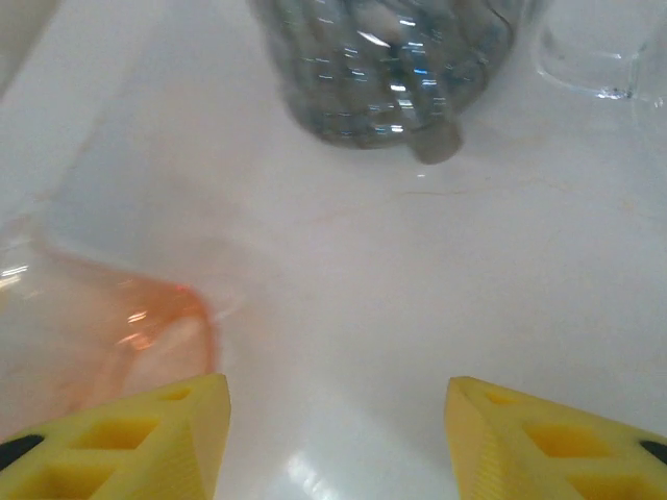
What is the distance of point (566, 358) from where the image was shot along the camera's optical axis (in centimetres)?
13.0

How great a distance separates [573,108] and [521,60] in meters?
0.032

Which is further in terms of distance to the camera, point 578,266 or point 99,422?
point 578,266

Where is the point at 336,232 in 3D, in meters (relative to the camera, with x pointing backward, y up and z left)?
(-0.184, 0.008, -0.002)

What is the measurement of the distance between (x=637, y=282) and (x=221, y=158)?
20.3cm

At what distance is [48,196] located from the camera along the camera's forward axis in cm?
31.5

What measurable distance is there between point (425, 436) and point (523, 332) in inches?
1.94

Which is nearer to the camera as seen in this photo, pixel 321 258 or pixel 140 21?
pixel 321 258

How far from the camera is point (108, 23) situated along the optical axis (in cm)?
36.1

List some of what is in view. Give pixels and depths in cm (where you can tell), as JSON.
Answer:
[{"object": "dripper", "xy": [94, 324], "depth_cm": 24.2}, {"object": "grey vessel", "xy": [385, 74]}]

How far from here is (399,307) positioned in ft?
0.526

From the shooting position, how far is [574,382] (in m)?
0.127

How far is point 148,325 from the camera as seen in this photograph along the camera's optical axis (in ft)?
0.725

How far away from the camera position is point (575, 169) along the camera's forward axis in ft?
0.479

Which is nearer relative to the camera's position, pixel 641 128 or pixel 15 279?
pixel 641 128

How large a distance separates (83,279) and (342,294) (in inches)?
7.30

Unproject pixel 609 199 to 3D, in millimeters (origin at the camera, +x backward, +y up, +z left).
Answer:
(-138, 17, -95)

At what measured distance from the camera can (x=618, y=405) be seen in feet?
0.396
